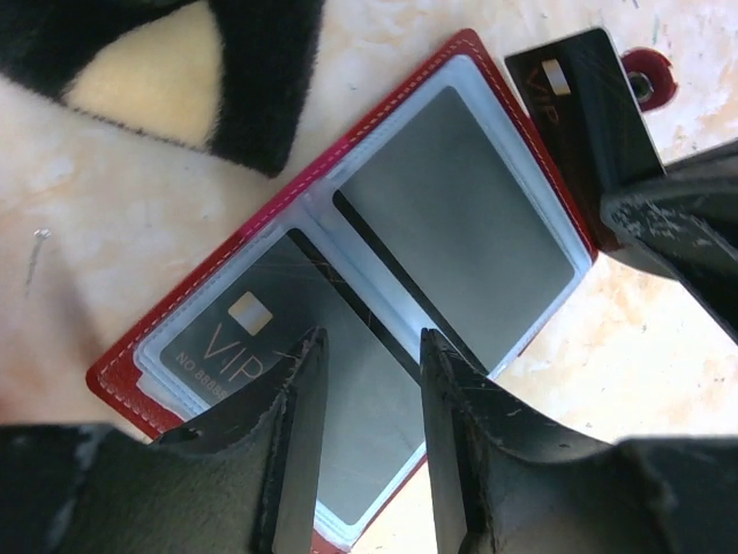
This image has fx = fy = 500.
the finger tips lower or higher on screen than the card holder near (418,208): lower
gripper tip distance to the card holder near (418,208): 46 mm
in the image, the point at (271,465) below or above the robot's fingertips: below
